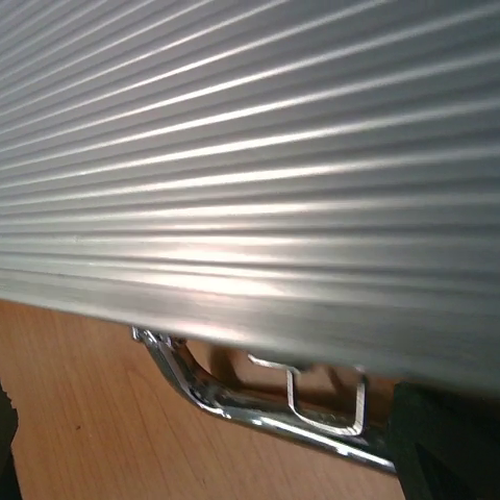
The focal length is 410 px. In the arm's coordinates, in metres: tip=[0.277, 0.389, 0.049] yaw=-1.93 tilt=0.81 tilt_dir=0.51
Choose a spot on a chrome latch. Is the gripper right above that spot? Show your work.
Chrome latch: at (292, 391)
Spot straight below the gripper: (278, 364)
Offset right in the picture ≈ 0.005 m
Offset up in the picture ≈ -0.007 m
Picture right, in the arm's axes = (cos(yaw), sin(yaw)) = (cos(-1.93), sin(-1.93)) = (-0.352, -0.936)
Picture up, in the arm's axes = (-sin(yaw), cos(yaw)) = (0.936, -0.352)
Move = offset right × picture right + offset up × picture up = 0.005 × (-0.352, -0.936) + (-0.007) × (0.936, -0.352) = (-0.008, -0.002) m
Goal = tip + move = (0.277, 0.389) + (-0.008, -0.002) = (0.269, 0.387) m
Distance to move = √((-0.008)² + (-0.002)²) = 0.008 m
Lined up (within 0.02 m)? 0.008 < 0.02, so yes
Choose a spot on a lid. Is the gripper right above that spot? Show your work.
Lid: at (225, 156)
Spot straight below the gripper: (278, 364)
Offset right in the picture ≈ 0.020 m (measured in the arm's xy plane; from this camera angle, the point appears left of the landing spot)
Offset up in the picture ≈ 0.048 m
Picture right, in the arm's axes = (cos(yaw), sin(yaw)) = (cos(-1.93), sin(-1.93)) = (-0.352, -0.936)
Picture up, in the arm's axes = (-sin(yaw), cos(yaw)) = (0.936, -0.352)
Move = offset right × picture right + offset up × picture up = 0.020 × (-0.352, -0.936) + 0.048 × (0.936, -0.352) = (0.038, -0.036) m
Goal = tip + move = (0.277, 0.389) + (0.038, -0.036) = (0.315, 0.353) m
Distance to move = √(0.038² + (-0.036)²) = 0.052 m
Lined up (within 0.02 m)? 0.052 ≥ 0.02, so no
